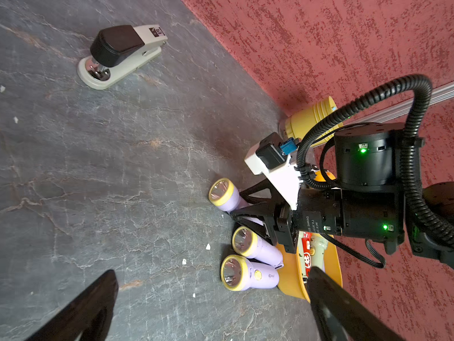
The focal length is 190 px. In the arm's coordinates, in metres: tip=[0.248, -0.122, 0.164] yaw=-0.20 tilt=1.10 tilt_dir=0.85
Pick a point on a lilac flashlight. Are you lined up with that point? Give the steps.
Lilac flashlight: at (243, 274)
Spot straight below the gripper: (106, 268)
Error right in the image ≈ 0.171 m
Error up in the image ≈ -0.011 m
Image right, in the arm's axes = (cos(yaw), sin(yaw)) = (cos(-0.20), sin(-0.20)) = (0.980, -0.199)
Image up, in the arm's axes = (-sin(yaw), cos(yaw)) = (0.199, 0.980)
Move = error right × image right + error up × image up = 0.171 × (0.980, -0.199) + (-0.011) × (0.199, 0.980) = (0.165, -0.045) m
Goal = tip + move = (0.248, -0.122) + (0.165, -0.045) = (0.413, -0.167) m
Distance to move = √(0.165² + (-0.045)²) = 0.171 m
Lined up (within 0.02 m)? 0.171 ≥ 0.02, so no
